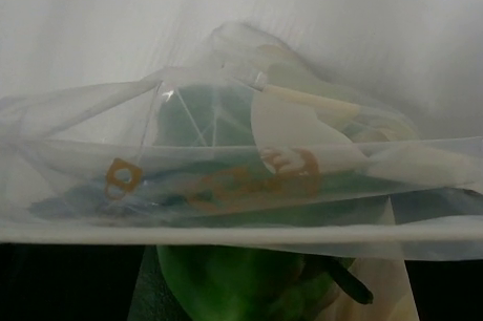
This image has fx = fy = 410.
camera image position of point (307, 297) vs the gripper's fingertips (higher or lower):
lower
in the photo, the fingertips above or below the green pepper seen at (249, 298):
above
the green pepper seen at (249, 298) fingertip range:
5.0 centimeters
